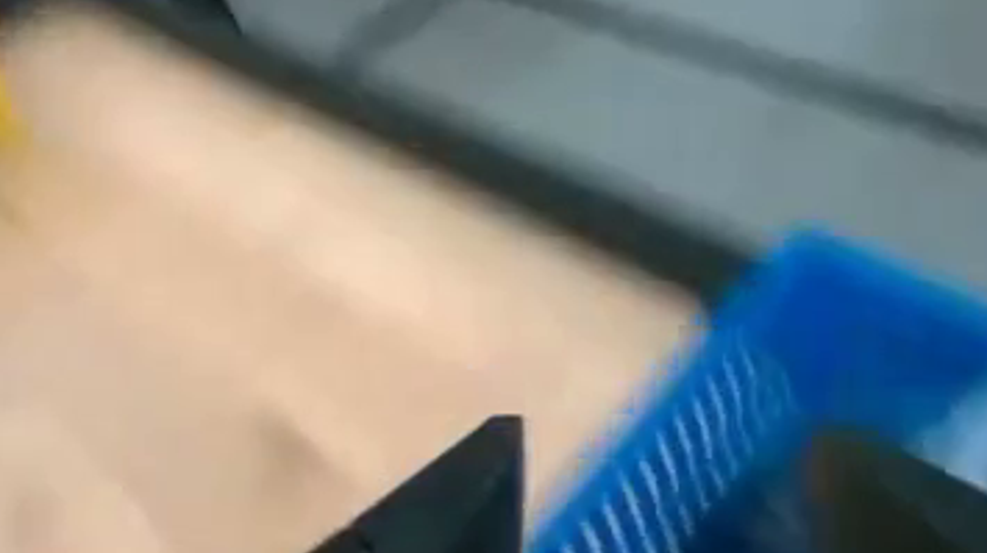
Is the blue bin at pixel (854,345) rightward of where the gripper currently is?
Yes
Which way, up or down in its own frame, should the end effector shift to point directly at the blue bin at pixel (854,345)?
Down
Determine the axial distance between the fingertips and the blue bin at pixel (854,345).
0.113m
